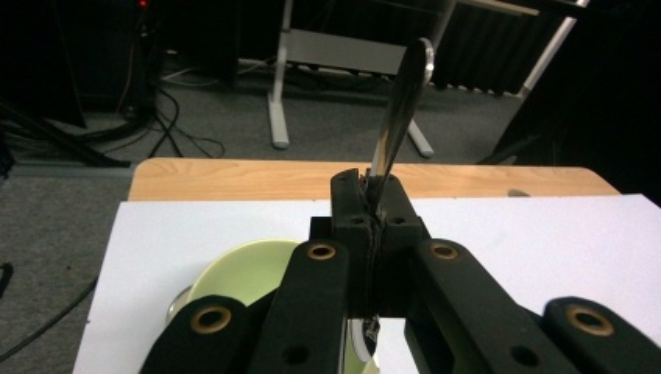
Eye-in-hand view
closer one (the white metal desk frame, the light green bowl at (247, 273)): the light green bowl
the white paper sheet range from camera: 451 millimeters
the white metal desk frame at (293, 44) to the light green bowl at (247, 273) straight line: 1549 millimeters
